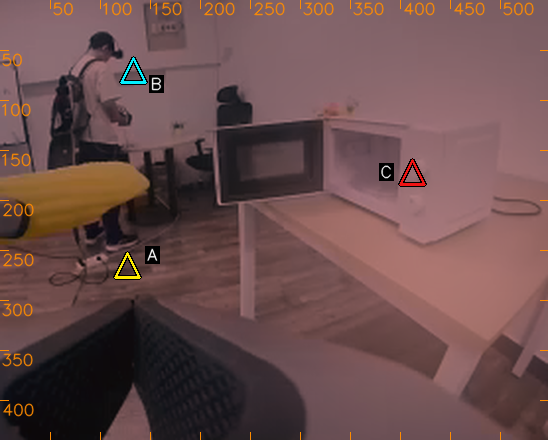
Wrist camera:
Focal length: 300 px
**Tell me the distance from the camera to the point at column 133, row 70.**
approx. 2.74 m

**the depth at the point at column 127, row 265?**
approx. 1.91 m

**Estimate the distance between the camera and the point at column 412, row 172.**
approx. 0.69 m

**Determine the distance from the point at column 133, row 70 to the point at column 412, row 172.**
approx. 3.11 m

